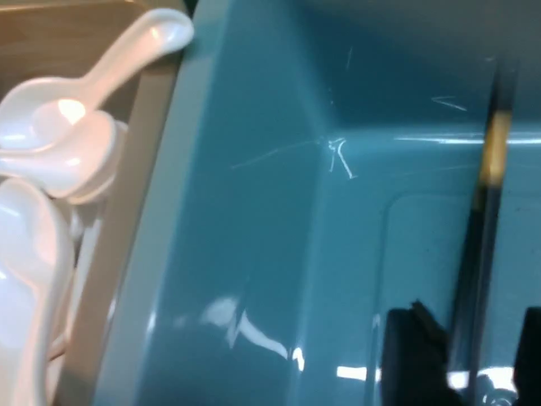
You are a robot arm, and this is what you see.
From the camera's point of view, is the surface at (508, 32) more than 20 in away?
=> no
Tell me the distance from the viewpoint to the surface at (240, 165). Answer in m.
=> approximately 0.192 m
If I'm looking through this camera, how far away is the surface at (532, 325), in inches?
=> approximately 4.1 in
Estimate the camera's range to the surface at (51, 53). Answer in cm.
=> approximately 26.4 cm
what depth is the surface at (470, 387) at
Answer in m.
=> approximately 0.193 m
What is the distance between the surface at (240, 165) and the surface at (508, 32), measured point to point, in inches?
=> approximately 4.6 in
